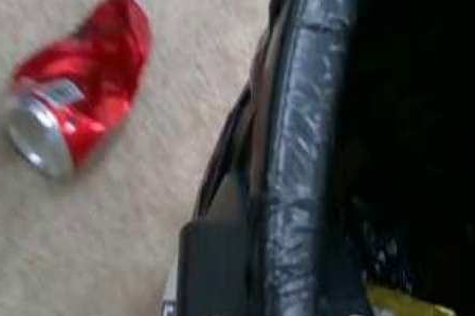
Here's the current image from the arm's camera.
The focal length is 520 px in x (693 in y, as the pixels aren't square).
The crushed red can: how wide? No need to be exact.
7 cm.
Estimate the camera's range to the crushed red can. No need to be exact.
35 cm.
